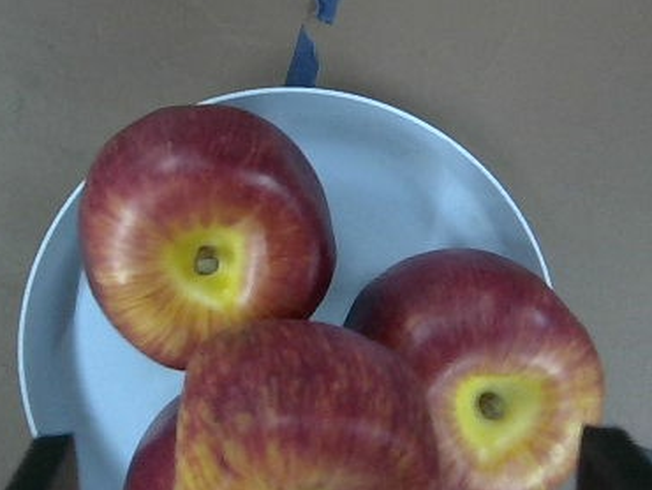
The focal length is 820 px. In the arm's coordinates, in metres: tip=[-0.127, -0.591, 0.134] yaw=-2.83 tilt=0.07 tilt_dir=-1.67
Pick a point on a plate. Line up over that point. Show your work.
Plate: at (409, 191)
Going straight down, the gripper lands at: (321, 441)
Offset right in the picture ≈ 0.042 m
Offset up in the picture ≈ 0.040 m
Picture right, in the arm's axes = (cos(yaw), sin(yaw)) = (cos(-2.83), sin(-2.83)) = (-0.952, -0.307)
Picture up, in the arm's axes = (-sin(yaw), cos(yaw)) = (0.307, -0.952)
Move = offset right × picture right + offset up × picture up = 0.042 × (-0.952, -0.307) + 0.040 × (0.307, -0.952) = (-0.028, -0.051) m
Target = tip + move = (-0.127, -0.591) + (-0.028, -0.051) = (-0.155, -0.642) m
Length of the move = √((-0.028)² + (-0.051)²) = 0.058 m
Lined up before the move (within 0.02 m)? 0.058 ≥ 0.02, so no
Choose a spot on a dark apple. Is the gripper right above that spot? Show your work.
Dark apple: at (300, 436)
Going straight down, the gripper lands at: (321, 441)
Offset right in the picture ≈ -0.004 m
Offset up in the picture ≈ 0.001 m
Picture right, in the arm's axes = (cos(yaw), sin(yaw)) = (cos(-2.83), sin(-2.83)) = (-0.952, -0.307)
Picture up, in the arm's axes = (-sin(yaw), cos(yaw)) = (0.307, -0.952)
Move = offset right × picture right + offset up × picture up = -0.004 × (-0.952, -0.307) + 0.001 × (0.307, -0.952) = (0.004, 0.000) m
Target = tip + move = (-0.127, -0.591) + (0.004, 0.000) = (-0.123, -0.591) m
Length of the move = √(0.004² + 0.000²) = 0.004 m
Lined up (within 0.02 m)? 0.004 < 0.02, so yes
